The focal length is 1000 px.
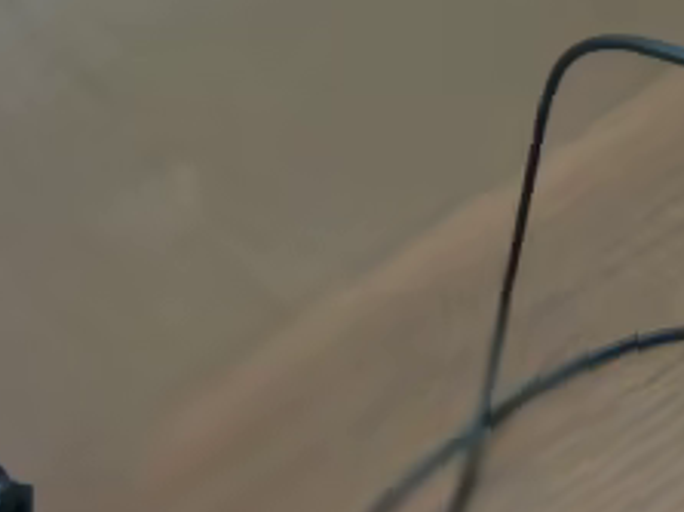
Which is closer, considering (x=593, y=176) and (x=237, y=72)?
(x=593, y=176)

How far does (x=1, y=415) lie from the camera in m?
0.735

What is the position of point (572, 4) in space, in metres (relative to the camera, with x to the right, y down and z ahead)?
(0.142, -0.156, 0.596)

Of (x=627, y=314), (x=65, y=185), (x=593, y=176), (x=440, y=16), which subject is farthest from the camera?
(x=65, y=185)

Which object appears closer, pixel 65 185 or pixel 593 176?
pixel 593 176

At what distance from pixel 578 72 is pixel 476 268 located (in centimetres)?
14.6

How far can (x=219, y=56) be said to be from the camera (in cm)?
62.3

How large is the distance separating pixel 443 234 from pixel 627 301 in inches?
7.82

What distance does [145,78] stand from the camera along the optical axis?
63.1 centimetres

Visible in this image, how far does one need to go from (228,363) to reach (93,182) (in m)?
0.146

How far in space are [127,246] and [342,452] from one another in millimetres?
236

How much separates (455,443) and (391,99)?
0.821ft

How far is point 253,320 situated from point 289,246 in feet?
0.195

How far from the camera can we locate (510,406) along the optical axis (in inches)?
17.76

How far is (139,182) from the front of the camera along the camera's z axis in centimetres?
66.0

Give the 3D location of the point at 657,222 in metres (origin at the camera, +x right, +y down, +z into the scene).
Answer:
(0.159, -0.016, 0.486)

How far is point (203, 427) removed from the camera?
644mm

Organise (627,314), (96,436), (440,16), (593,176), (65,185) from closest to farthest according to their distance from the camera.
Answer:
1. (627,314)
2. (593,176)
3. (440,16)
4. (65,185)
5. (96,436)

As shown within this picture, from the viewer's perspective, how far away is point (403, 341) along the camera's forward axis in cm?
56.1

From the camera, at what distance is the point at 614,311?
0.454 m

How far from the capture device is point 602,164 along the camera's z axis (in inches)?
22.36

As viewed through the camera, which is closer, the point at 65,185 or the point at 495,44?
the point at 495,44

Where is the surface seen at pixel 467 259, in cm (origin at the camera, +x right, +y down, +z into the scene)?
(7.5, 0.2, 58.9)
